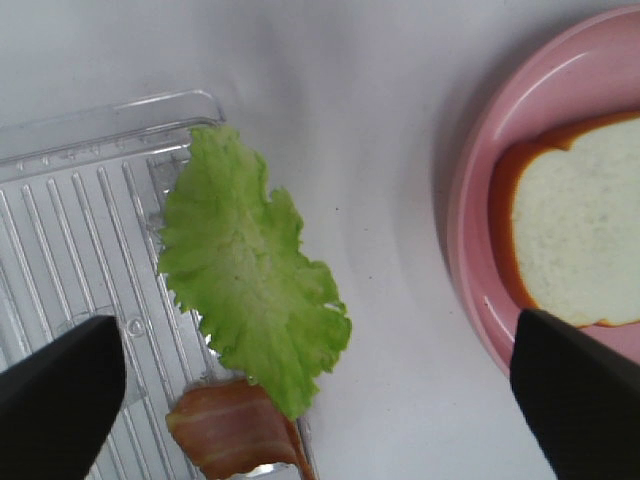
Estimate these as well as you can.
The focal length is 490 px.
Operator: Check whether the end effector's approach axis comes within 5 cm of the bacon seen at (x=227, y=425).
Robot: No.
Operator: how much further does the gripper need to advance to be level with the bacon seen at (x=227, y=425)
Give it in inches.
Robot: 3.6 in.
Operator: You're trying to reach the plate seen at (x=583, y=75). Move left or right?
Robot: Right.
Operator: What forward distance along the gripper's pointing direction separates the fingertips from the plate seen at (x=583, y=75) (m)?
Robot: 0.152 m.
